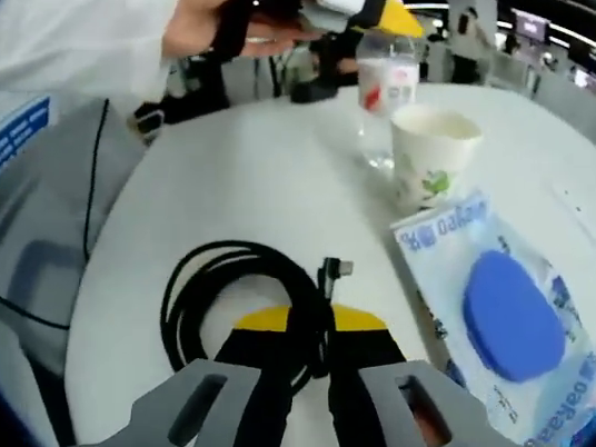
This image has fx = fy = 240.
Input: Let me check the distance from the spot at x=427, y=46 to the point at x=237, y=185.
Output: Approximately 451.6cm.
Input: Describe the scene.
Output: A gripper with yellow-tipped fingers is at a coiled black cable on a white table. To the right are a paper cup, a clear plastic bottle and a printed packet with a blue rounded shape on it. A person's hand and another yellow-tipped device are at the top, with a bright indoor space behind.
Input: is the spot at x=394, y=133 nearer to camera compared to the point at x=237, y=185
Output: Yes.
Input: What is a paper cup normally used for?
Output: It is used for holding drinks.
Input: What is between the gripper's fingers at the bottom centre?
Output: It is part of a coiled black cable.
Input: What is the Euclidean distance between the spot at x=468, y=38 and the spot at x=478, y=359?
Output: Approximately 358.8cm.
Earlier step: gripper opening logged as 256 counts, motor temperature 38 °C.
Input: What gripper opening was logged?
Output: 256 counts
